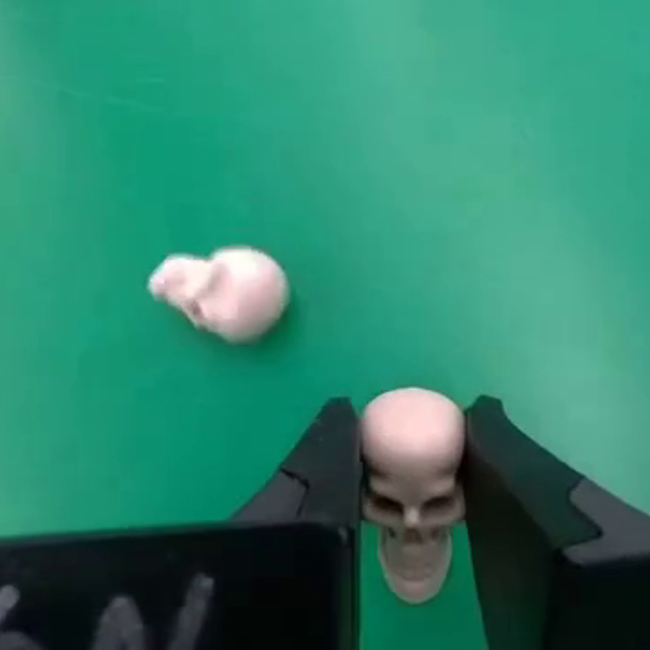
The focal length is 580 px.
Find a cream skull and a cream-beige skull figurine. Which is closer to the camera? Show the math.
Cream skull: at (228, 289), depth ≈ 13.6 cm
Cream-beige skull figurine: at (412, 421), depth ≈ 9.3 cm
Compare the depths: 9.3 < 13.6
Answer: cream-beige skull figurine
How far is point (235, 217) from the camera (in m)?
0.17
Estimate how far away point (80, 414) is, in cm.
15.1
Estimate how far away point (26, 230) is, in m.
0.17
